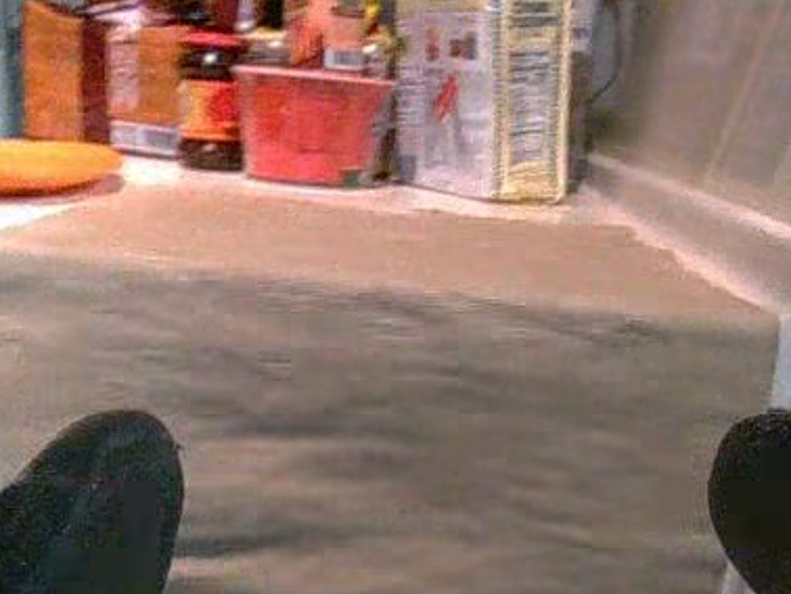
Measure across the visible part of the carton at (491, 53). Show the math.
Real size: about 14.0 cm
Opposite edges: (402, 53), (568, 53)
Size in pixels = 568 - 402 = 166 px
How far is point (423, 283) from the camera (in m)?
0.353
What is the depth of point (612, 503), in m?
0.365
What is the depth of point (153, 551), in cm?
9.1
